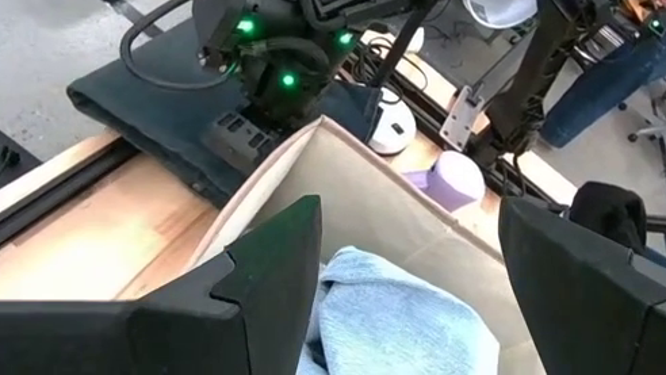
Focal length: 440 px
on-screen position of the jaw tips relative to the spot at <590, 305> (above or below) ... Above.
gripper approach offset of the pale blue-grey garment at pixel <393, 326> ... 10.9 cm.
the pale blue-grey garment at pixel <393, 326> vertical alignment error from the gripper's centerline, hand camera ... Down by 14.0 cm.
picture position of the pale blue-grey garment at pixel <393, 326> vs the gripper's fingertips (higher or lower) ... Lower.
